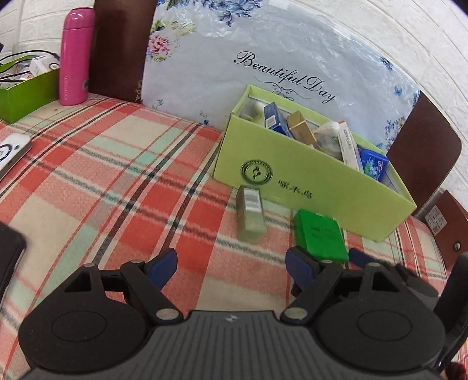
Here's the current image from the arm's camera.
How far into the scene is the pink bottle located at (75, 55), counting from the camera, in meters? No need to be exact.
About 0.25 m from the camera.
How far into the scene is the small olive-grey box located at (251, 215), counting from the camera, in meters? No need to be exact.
About 0.21 m from the camera.
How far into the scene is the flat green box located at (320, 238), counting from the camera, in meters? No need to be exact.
About 0.22 m from the camera.
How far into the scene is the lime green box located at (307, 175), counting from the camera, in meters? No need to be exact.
About 0.23 m from the camera.
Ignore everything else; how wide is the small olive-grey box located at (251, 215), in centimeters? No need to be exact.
About 3 cm.
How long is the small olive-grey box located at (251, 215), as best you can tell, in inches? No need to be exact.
2 in.
